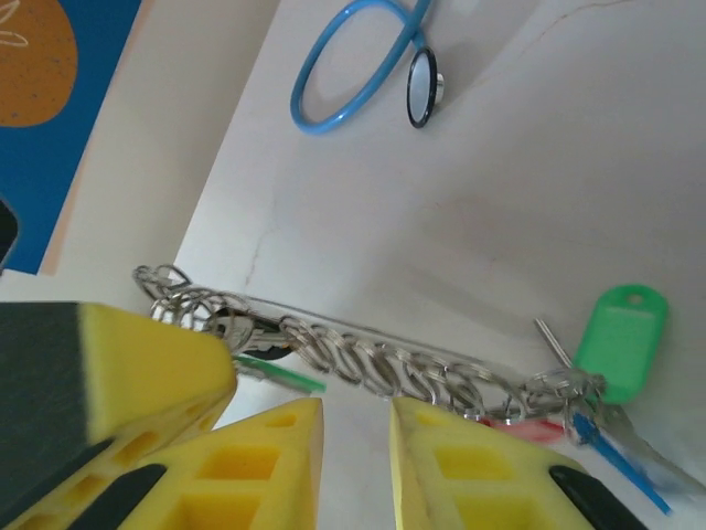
Operator: Does the green key seen at (626, 325) miss out on being the less distant of it and the blue stethoscope from the lens?
Robot: no
Operator: If a tool must reach the green key seen at (626, 325) from the side facing the blue stethoscope, is that left or right, from the camera's view?
Robot: left
Operator: Suppose a robot labels objects in order along a horizontal pass, and the green key seen at (626, 325) gets an earlier label than the blue stethoscope. Did it start at the right or left?
Robot: right
Operator: Compared with the blue stethoscope, does the green key seen at (626, 325) need the focus ring turned more toward infinity?
Robot: no
